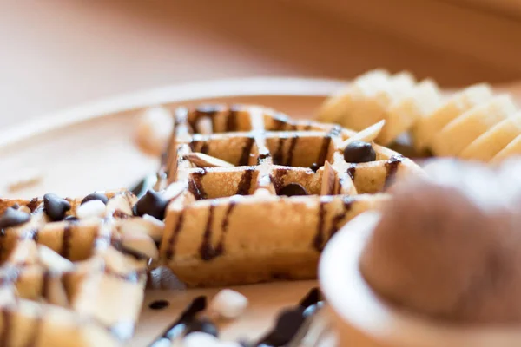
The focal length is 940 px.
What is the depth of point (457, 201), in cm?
23.1
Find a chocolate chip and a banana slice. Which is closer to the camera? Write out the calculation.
Chocolate chip: at (151, 205), depth: about 29.9 cm
Banana slice: at (471, 126), depth: about 35.7 cm
Comparison: 29.9 < 35.7
Closer to the camera: chocolate chip
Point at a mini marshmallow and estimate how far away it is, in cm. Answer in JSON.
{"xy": [228, 304], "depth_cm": 28.4}
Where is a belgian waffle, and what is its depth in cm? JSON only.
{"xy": [253, 193], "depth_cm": 30.6}
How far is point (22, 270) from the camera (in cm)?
26.9
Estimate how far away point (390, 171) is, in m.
0.315
